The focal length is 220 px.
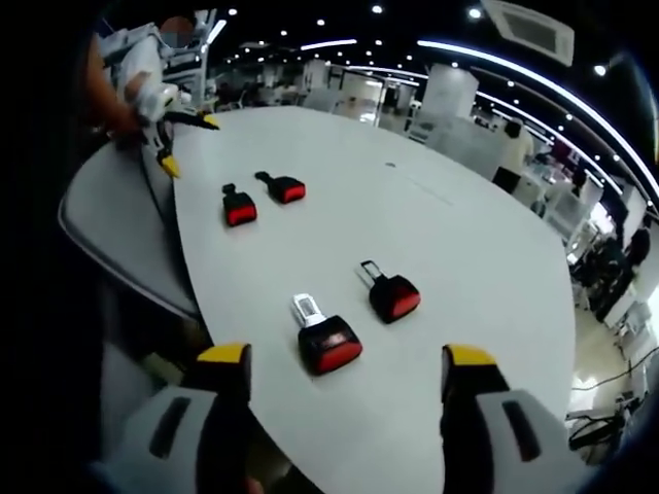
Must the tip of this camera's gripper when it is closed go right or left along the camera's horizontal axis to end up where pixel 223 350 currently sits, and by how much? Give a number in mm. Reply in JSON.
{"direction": "left", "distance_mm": 61}

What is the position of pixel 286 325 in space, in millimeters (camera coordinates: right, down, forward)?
(-53, 77, 218)

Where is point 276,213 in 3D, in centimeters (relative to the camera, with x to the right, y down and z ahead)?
(-10.3, -6.8, 36.1)

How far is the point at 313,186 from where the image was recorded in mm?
452

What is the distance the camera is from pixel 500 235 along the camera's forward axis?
45.6 cm

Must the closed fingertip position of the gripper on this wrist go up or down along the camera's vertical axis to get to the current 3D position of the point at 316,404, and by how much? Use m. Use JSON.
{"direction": "down", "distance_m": 0.075}

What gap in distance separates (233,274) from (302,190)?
0.209m

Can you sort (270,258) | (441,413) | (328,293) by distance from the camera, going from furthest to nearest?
(270,258) → (328,293) → (441,413)

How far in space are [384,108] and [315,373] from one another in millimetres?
5606

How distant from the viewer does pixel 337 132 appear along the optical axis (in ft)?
3.019

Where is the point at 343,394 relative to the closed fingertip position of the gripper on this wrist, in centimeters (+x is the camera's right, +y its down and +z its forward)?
(0.2, 7.0, 4.7)

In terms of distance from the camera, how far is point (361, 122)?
1.291m

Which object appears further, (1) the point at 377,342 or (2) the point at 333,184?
(2) the point at 333,184

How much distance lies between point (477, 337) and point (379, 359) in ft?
0.486

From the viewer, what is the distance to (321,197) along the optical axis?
421mm

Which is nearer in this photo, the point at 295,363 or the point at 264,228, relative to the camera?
the point at 295,363

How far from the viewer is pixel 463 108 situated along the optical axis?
9.488ft

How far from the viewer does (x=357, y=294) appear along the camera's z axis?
0.263 metres

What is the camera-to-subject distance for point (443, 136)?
1.036 meters

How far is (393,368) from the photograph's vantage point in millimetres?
197

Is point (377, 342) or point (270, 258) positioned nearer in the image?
point (377, 342)

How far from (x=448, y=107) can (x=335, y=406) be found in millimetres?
4590

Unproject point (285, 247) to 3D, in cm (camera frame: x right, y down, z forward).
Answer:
(-7.2, -0.8, 30.4)

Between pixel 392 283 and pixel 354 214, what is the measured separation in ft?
0.602

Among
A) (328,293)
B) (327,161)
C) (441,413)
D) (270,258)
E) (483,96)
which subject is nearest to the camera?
(441,413)

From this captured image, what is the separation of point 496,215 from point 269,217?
650 millimetres

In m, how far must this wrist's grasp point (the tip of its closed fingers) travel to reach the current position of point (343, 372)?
0.084
